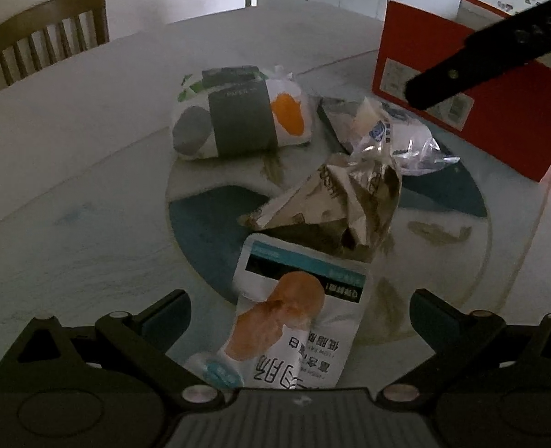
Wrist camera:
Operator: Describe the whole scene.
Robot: Several small packets lie on a pale grey surface, the nearest one white with a dark band and orange-brown shapes. A red box stands at the upper right, and dark gripper parts show along the bottom edge. Another black object pokes in at the upper right.
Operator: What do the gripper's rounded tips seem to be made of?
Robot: They seem to be made of black rubber or plastic.
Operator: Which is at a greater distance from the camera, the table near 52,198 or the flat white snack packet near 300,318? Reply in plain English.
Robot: Of the table near 52,198 and the flat white snack packet near 300,318, the one farther from the camera is the table.
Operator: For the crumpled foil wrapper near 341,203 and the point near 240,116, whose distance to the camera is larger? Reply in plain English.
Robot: Of the two, the crumpled foil wrapper near 341,203 and the point near 240,116, the farther is the point near 240,116.
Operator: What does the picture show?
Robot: It shows a dark gripper over a pale surface with a few small packets and a red box on it.
